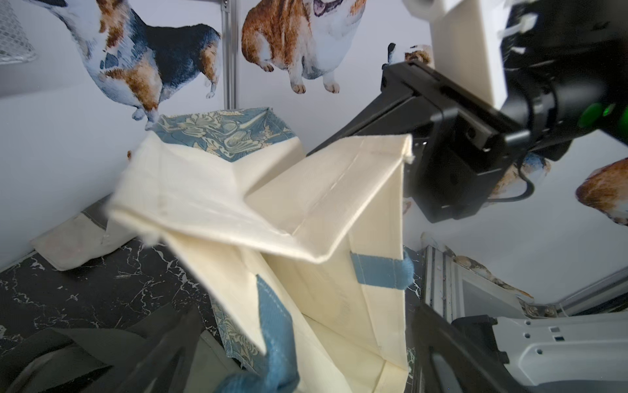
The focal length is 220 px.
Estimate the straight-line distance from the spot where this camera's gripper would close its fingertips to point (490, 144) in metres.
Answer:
0.119

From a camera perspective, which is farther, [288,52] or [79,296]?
[288,52]

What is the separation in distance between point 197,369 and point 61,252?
0.338 metres

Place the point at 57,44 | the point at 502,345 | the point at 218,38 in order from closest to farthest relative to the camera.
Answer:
the point at 502,345 → the point at 57,44 → the point at 218,38

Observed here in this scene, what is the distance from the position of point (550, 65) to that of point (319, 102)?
1.657 ft

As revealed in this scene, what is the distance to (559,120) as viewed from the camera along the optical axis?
0.137 metres

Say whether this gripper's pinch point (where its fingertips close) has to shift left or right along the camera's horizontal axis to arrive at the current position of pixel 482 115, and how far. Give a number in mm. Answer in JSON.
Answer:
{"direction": "right", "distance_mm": 94}

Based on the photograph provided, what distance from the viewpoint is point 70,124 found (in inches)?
15.65

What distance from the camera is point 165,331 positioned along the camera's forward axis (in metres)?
0.076

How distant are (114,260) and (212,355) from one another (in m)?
0.273

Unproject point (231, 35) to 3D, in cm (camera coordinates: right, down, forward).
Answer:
(-20.9, -40.2, 60.4)

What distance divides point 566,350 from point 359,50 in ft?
1.863

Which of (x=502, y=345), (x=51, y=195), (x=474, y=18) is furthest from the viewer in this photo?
(x=51, y=195)

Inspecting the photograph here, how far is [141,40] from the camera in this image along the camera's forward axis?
0.446m

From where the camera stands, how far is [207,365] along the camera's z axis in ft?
1.024

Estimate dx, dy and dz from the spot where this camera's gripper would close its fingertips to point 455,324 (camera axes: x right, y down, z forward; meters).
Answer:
(0.246, 0.155, 0.268)

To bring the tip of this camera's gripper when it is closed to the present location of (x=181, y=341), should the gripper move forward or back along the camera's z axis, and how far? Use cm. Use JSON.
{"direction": "back", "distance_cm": 1.7}

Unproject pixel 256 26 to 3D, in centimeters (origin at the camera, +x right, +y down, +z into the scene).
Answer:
(-13.4, -40.7, 57.9)

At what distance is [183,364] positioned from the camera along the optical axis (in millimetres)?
80

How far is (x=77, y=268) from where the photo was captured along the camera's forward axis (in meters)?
0.399

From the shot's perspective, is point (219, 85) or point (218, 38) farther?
point (219, 85)

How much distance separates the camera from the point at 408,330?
1.482 ft

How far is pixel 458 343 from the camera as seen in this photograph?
73 millimetres

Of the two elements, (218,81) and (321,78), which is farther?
(218,81)

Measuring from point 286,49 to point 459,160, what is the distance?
1.891 feet

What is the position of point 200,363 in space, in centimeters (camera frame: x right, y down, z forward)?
(-15.2, 22.9, 31.2)

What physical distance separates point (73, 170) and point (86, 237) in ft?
0.411
